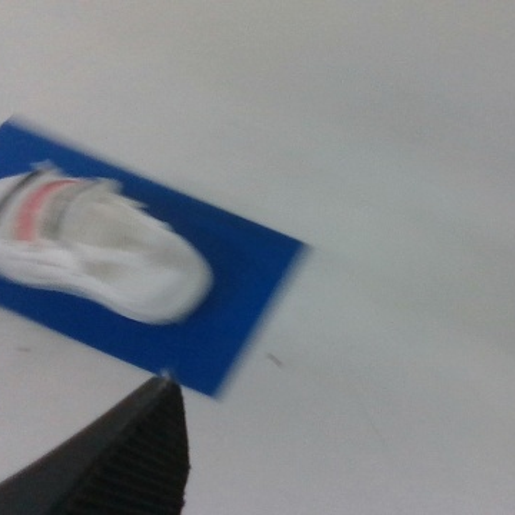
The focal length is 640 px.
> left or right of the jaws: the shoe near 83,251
Left.
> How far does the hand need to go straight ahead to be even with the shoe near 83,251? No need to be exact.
7 in.
